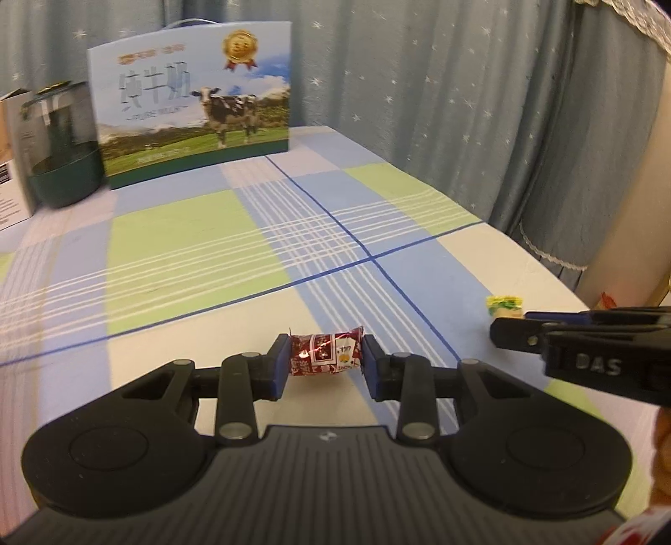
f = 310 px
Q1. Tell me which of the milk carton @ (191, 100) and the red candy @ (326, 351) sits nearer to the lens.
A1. red candy

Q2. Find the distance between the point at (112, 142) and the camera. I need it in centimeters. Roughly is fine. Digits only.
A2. 31

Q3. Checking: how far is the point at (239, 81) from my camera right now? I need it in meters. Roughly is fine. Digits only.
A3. 0.36

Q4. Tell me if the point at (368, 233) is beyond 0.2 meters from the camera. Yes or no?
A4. yes

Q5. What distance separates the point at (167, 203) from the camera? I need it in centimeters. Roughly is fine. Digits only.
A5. 32

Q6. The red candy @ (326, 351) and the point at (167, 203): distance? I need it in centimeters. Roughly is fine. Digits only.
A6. 28

